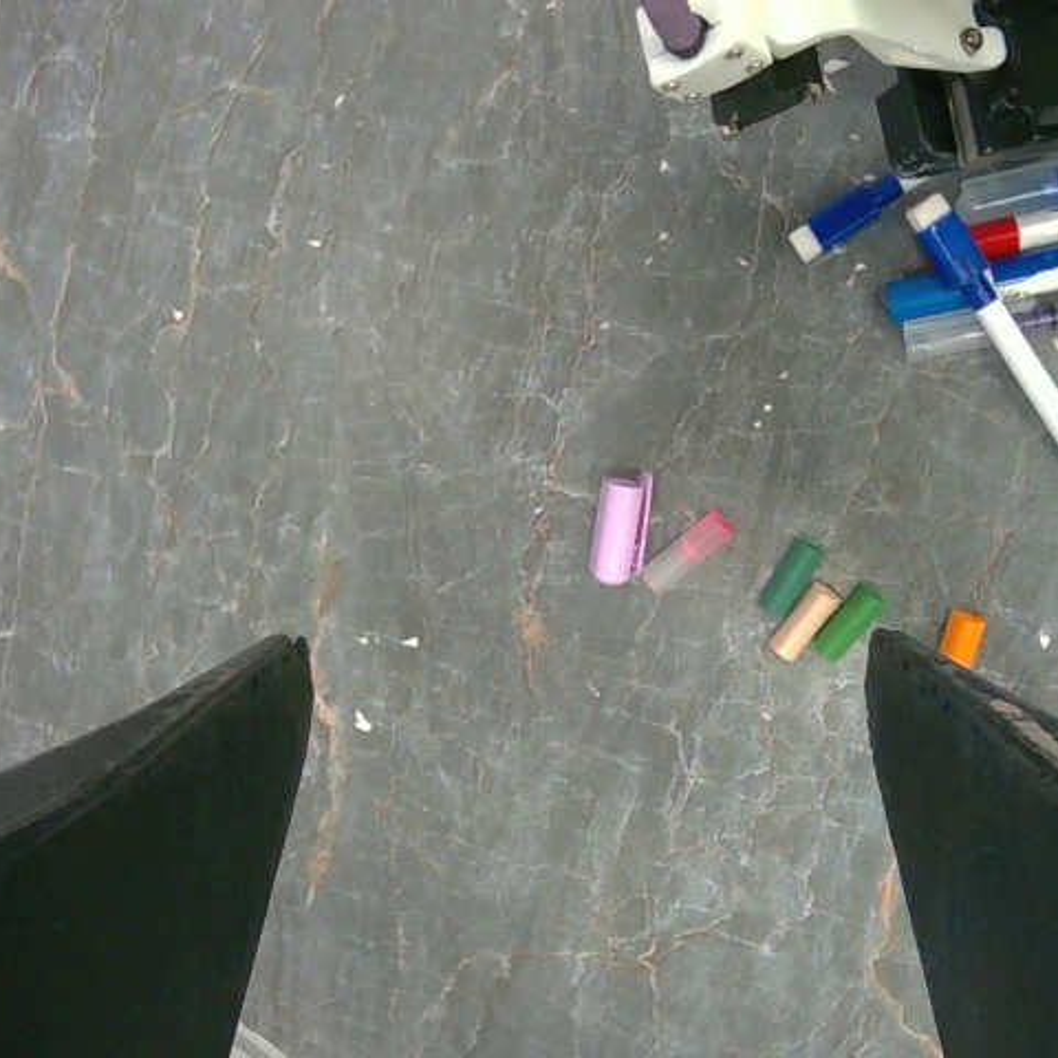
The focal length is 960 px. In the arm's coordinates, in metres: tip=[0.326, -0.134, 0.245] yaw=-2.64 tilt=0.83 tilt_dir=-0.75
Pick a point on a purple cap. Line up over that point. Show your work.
Purple cap: pixel (618, 556)
Going straight down, the gripper lands at: (787, 518)
Offset right in the image ≈ -0.062 m
Offset up in the image ≈ -0.014 m
Image right, in the arm's axes = (cos(yaw), sin(yaw)) = (cos(-2.64), sin(-2.64)) = (-0.877, -0.481)
Image up, in the arm's axes = (-sin(yaw), cos(yaw)) = (0.481, -0.877)
Move = offset right × image right + offset up × image up = -0.062 × (-0.877, -0.481) + (-0.014) × (0.481, -0.877) = (0.048, 0.042) m
New position = tip + move = (0.326, -0.134) + (0.048, 0.042) = (0.374, -0.092) m
Distance to move = √(0.048² + 0.042²) = 0.064 m
Lined up before moving (within 0.02 m)? 0.064 ≥ 0.02, so no
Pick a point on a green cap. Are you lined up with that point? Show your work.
Green cap: pixel (785, 585)
Going straight down, the gripper lands at: (787, 518)
Offset right in the image ≈ 0.000 m
Offset up in the image ≈ -0.024 m
Image right, in the arm's axes = (cos(yaw), sin(yaw)) = (cos(-2.64), sin(-2.64)) = (-0.877, -0.481)
Image up, in the arm's axes = (-sin(yaw), cos(yaw)) = (0.481, -0.877)
Move = offset right × image right + offset up × image up = 0.000 × (-0.877, -0.481) + (-0.024) × (0.481, -0.877) = (-0.012, 0.021) m
New position = tip + move = (0.326, -0.134) + (-0.012, 0.021) = (0.314, -0.113) m
Distance to move = √((-0.012)² + 0.021²) = 0.024 m
Lined up (within 0.02 m)? 0.024 ≥ 0.02, so no
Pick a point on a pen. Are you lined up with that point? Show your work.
Pen: pixel (1026, 188)
Going straight down, the gripper lands at: (787, 518)
Offset right in the image ≈ 0.080 m
Offset up in the image ≈ 0.115 m
Image right, in the arm's axes = (cos(yaw), sin(yaw)) = (cos(-2.64), sin(-2.64)) = (-0.877, -0.481)
Image up, in the arm's axes = (-sin(yaw), cos(yaw)) = (0.481, -0.877)
Move = offset right × image right + offset up × image up = 0.080 × (-0.877, -0.481) + 0.115 × (0.481, -0.877) = (-0.015, -0.139) m
New position = tip + move = (0.326, -0.134) + (-0.015, -0.139) = (0.311, -0.273) m
Distance to move = √((-0.015)² + (-0.139)²) = 0.140 m
Lined up (within 0.02 m)? 0.140 ≥ 0.02, so no
